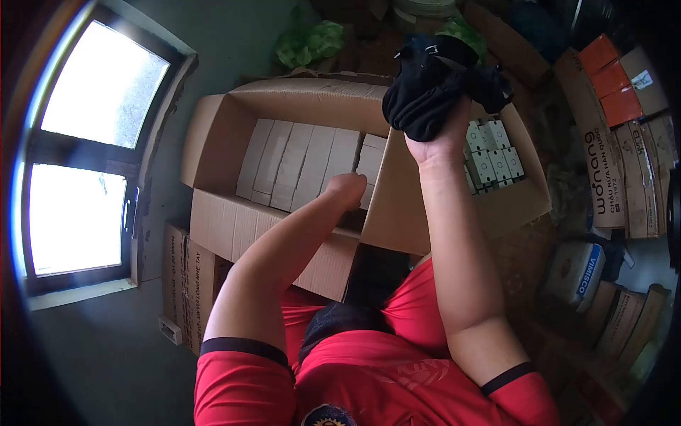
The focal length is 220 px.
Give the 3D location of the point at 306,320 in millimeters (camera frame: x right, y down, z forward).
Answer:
(-121, 267, 522)

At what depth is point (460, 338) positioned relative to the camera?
9.97 inches

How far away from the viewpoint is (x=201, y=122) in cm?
49.0

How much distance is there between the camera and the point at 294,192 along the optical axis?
24.96 inches

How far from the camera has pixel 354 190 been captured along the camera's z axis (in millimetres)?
484

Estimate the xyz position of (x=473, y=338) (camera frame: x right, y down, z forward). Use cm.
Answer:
(16.9, 16.6, 23.6)

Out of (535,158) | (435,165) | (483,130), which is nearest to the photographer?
(435,165)

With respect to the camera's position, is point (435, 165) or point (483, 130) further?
point (483, 130)

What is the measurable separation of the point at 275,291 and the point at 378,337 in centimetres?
21.0

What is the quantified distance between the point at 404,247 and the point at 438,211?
162mm

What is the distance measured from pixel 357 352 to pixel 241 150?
2.238ft

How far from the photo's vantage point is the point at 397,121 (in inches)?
9.66

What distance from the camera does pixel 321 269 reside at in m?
0.443

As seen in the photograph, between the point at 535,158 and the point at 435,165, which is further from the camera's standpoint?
the point at 535,158

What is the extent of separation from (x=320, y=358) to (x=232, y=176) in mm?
599

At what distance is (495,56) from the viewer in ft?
2.852

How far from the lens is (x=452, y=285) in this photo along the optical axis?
0.262 meters

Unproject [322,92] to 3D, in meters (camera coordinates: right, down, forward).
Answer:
(-0.066, -0.282, 0.425)

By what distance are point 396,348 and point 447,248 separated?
0.202m

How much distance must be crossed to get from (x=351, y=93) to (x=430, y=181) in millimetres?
297

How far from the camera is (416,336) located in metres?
0.363

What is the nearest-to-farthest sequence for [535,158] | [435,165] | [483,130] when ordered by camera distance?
1. [435,165]
2. [535,158]
3. [483,130]
